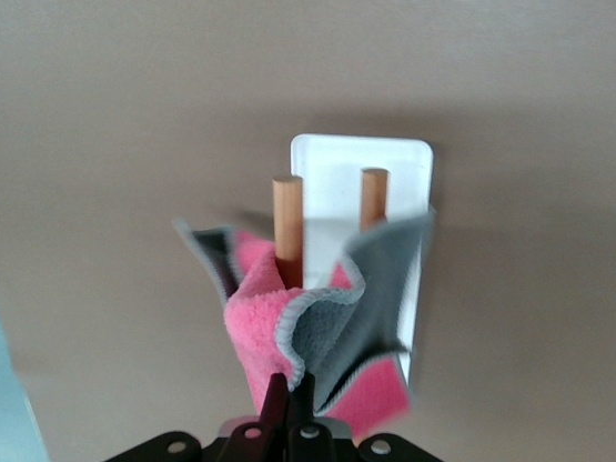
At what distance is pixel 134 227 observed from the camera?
0.406 metres

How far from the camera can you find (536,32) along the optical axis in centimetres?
26.6

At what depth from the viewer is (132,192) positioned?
39.1 centimetres

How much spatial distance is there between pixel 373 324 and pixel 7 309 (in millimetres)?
483

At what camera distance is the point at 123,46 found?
1.117ft

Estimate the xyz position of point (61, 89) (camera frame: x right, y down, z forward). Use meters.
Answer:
(-0.210, -0.121, 0.370)

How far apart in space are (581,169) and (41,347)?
0.577 meters

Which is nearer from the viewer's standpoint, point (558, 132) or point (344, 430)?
point (344, 430)

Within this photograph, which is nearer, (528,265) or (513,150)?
(513,150)

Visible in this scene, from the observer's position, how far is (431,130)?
30.5 centimetres

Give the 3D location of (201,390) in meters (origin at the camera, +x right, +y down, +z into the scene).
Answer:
(-0.116, 0.174, 0.469)

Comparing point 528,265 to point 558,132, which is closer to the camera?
point 558,132

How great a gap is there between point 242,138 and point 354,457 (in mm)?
275

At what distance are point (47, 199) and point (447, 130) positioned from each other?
0.373 m

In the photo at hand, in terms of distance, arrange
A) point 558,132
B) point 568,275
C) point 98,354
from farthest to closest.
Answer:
point 98,354, point 568,275, point 558,132

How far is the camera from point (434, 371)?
382 mm

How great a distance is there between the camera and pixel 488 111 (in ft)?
0.954

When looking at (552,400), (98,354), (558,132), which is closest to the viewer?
(558,132)

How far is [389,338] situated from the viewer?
0.209 m

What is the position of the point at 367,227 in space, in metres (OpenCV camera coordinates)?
(0.032, -0.002, 0.228)

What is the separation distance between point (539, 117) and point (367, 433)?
0.752 feet

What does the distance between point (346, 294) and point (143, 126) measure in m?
0.271

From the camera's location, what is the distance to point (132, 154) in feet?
1.235
